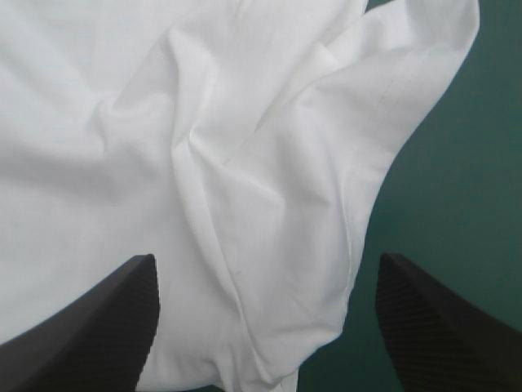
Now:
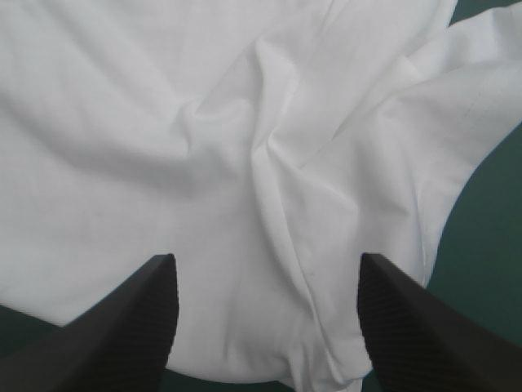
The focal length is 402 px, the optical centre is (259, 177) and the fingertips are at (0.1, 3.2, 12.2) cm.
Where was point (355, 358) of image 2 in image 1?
[282, 355]
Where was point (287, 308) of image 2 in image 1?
[215, 309]
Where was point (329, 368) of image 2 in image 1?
[257, 368]
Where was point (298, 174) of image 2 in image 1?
[222, 170]
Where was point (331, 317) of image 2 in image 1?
[258, 315]
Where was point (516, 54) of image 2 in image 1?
[429, 39]
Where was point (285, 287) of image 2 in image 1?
[214, 287]
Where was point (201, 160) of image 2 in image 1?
[120, 160]
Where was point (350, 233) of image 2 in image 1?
[276, 227]
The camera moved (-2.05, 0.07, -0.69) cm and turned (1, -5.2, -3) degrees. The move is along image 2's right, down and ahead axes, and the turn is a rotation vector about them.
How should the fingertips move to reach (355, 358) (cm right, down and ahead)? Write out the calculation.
Same point in image 1: (282, 355)
Lens distortion: small
With the camera's turn undone = (282, 355) rotated by (-1, 5.2, 3) degrees = (309, 367)
Shift in x = 309 - 355 = -46 px
Pixels from centre = 309 - 259 = 50 px
Depth = (focal length * move right - pixels from centre * move ahead) / shift = (402 * (-2.05) - 50 * (-0.69)) / (-46) = (-824.1 - (-34.5)) / (-46) = -789.6 / (-46) = 17.2 cm
Right of the camera = (x - centre x) * depth / focal length = (355 - 259) * 17.2 / 402 = 4.1 cm
Down from the camera = (y - centre y) * depth / focal length = (358 - 177) * 17.2 / 402 = 7.7 cm
From the fingertips = (right, down, depth) - fingertips = (4.1, 7.7, 17.2) - (0.1, 3.2, 12.2) = (4.0, 4.5, 5.0) cm
If I closed now, would that point be between the fingertips? no
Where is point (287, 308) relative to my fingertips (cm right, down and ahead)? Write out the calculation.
Same point in image 1: (215, 309)
Lens distortion: small
With the camera's turn undone = (215, 309) rotated by (-1, 5.2, 3) degrees = (244, 314)
Shift in x = 244 - 287 = -43 px
Pixels from centre = 244 - 259 = -15 px
Depth = (focal length * move right - pixels from centre * move ahead) / shift = (402 * (-2.05) - (-15) * (-0.69)) / (-43) = (-824.1 - 10.35) / (-43) = -834.45 / (-43) = 19.4 cm
Right of the camera = (x - centre x) * depth / focal length = (287 - 259) * 19.4 / 402 = 1.4 cm
Down from the camera = (y - centre y) * depth / focal length = (308 - 177) * 19.4 / 402 = 6.3 cm
From the fingertips = (right, down, depth) - fingertips = (1.4, 6.3, 19.4) - (0.1, 3.2, 12.2) = (1.3, 3.1, 7.2) cm
If I closed now, would that point be between the fingertips? no
